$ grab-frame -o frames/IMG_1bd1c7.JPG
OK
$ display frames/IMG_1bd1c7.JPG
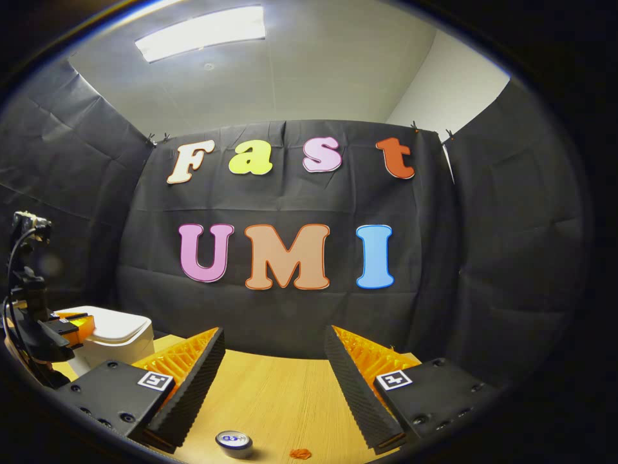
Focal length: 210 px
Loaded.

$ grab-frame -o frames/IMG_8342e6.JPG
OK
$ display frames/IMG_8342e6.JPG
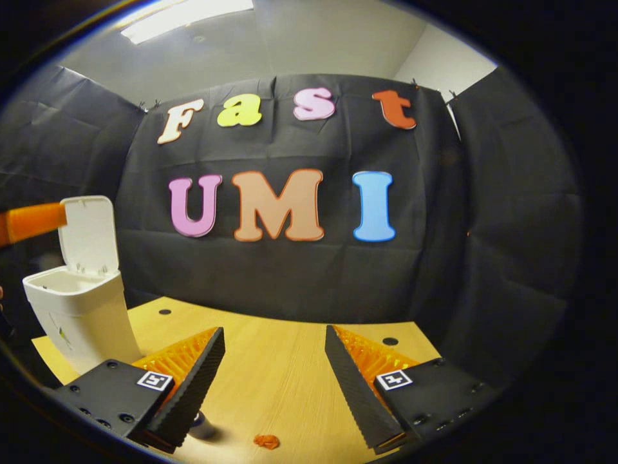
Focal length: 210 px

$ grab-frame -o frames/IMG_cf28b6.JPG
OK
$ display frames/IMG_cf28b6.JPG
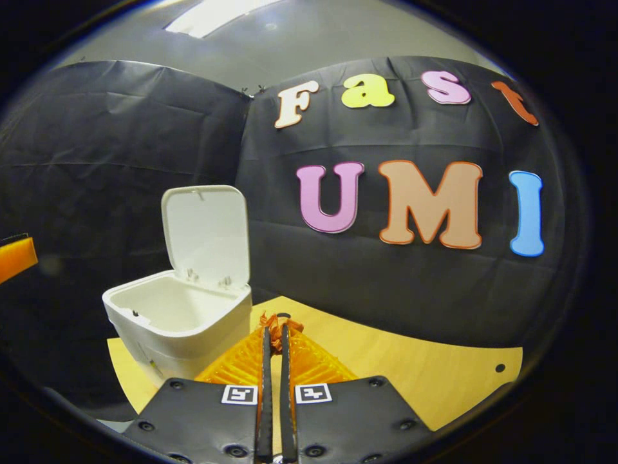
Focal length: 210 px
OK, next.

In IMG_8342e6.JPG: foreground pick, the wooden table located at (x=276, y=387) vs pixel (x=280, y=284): the wooden table located at (x=276, y=387)
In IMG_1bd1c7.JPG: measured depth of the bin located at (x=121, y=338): 20.5 cm
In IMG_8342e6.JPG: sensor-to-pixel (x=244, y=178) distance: 83.0 cm
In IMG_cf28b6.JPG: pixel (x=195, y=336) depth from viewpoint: 16.9 cm
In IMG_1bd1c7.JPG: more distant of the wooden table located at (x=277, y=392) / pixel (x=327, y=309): pixel (x=327, y=309)
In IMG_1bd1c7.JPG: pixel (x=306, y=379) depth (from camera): 55.7 cm
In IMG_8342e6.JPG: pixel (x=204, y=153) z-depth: 85.5 cm
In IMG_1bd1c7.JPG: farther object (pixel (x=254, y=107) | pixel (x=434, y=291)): pixel (x=254, y=107)
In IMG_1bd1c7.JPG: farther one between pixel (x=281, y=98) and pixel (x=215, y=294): pixel (x=281, y=98)
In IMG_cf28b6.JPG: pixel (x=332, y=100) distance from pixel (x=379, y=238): 72.3 cm
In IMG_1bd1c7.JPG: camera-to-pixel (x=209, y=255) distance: 87.5 cm
